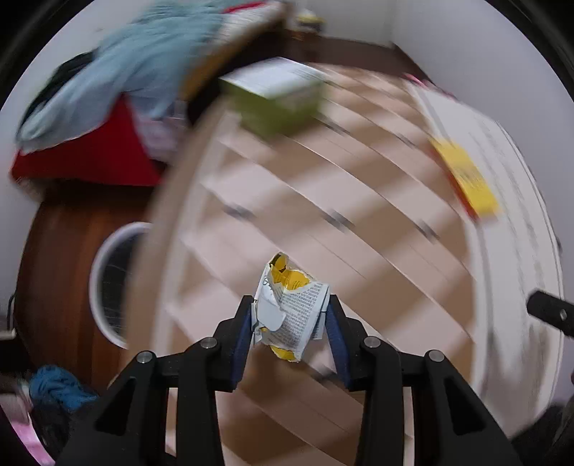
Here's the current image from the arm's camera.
(1) Next: the point seen at (466, 179) or the spot at pixel (391, 106), which is closer to the camera?
Solution: the point seen at (466, 179)
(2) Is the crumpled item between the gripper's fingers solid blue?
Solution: No, it's white and yellow.
(3) The white trash bin seen at (111, 283) or the checkered tabletop seen at (359, 222), farther from camera?
Solution: the white trash bin
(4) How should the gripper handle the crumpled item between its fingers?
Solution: Close the fingers gently around its sides and lift it straight up, since it looks light and easily squashed.
(5) depth from camera for the spot at pixel (371, 67)
Solution: 45.0 inches
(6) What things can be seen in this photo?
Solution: A black gripper, a crumpled white and yellow item, a checkered tabletop, a green box, a small yellow and red item, a round white-rimmed bin on the floor, and some cloth in blue and red.
(7) Estimate the distance from the camera to the spot at pixel (436, 96).
Solution: 10.2 inches
